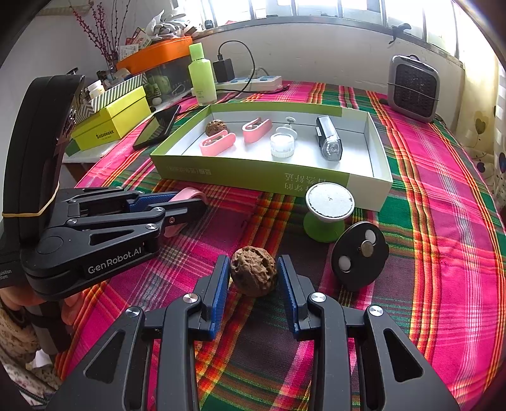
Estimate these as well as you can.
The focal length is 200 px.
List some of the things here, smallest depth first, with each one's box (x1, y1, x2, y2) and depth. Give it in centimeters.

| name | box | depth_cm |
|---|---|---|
| black round disc | [331, 221, 389, 291] | 10.6 |
| green and white box | [151, 102, 392, 211] | 17.9 |
| black smartphone | [133, 105, 181, 150] | 32.4 |
| green bottle | [188, 43, 217, 106] | 32.9 |
| yellow box | [71, 86, 151, 151] | 34.6 |
| white power strip | [191, 76, 282, 95] | 38.6 |

